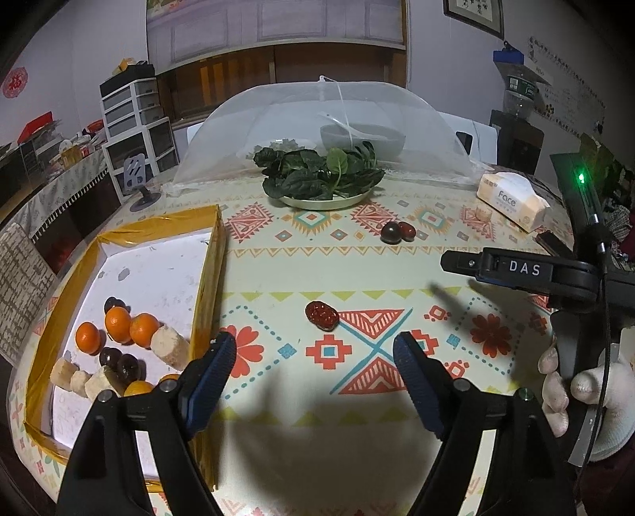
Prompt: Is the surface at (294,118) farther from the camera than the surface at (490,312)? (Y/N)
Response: Y

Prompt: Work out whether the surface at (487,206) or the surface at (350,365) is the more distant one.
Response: the surface at (487,206)

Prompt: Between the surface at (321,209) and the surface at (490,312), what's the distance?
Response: 26.5 cm

